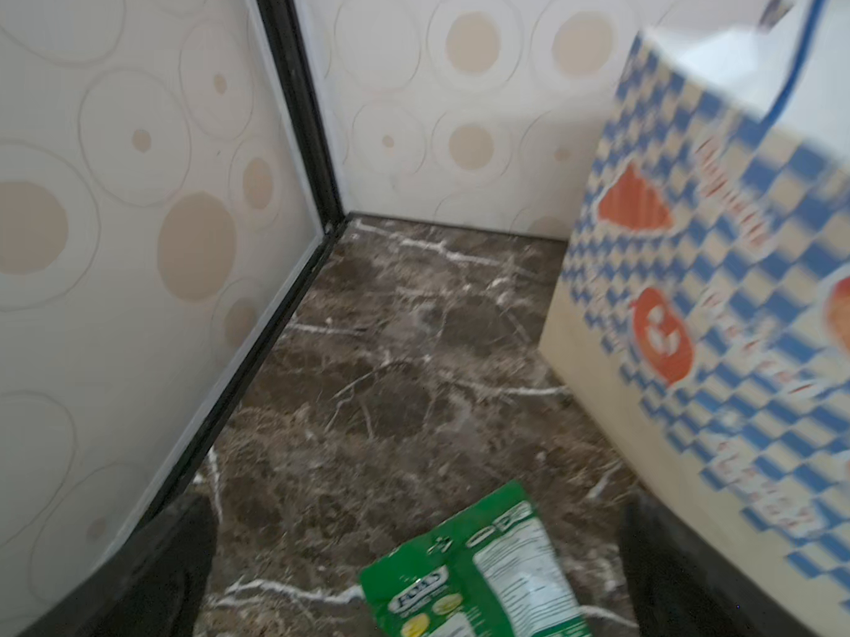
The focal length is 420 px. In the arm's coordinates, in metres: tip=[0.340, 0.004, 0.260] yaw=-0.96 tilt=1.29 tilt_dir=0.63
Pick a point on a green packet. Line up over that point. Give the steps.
Green packet: pixel (477, 579)
Going straight down, the gripper lands: below the picture
Gap right in the picture ≈ 0.023 m
Gap up in the picture ≈ 0.039 m
Picture right, in the arm's axes = (cos(yaw), sin(yaw)) = (cos(-0.96), sin(-0.96)) = (0.574, -0.819)
Picture up, in the arm's axes = (-sin(yaw), cos(yaw)) = (0.819, 0.574)
Move = gap right * picture right + gap up * picture up = 0.023 * (0.574, -0.819) + 0.039 * (0.819, 0.574) = (0.045, 0.004) m
New position = tip + move = (0.340, 0.004) + (0.045, 0.004) = (0.385, 0.008) m
Distance to move = sqrt(0.045^2 + 0.004^2) = 0.045 m
Lined up to begin with (within 0.02 m)? 0.045 >= 0.02, so no
